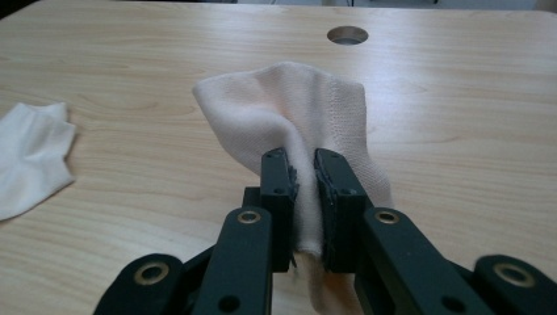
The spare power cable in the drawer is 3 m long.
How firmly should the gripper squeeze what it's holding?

Lightly, just enough to avoid slipping

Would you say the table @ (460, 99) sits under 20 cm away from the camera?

Nope

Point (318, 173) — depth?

9.4 cm

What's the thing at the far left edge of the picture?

A piece of white fabric

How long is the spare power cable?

3 m

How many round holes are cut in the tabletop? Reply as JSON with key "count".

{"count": 1}

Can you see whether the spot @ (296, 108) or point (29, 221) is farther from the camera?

Point (29, 221)

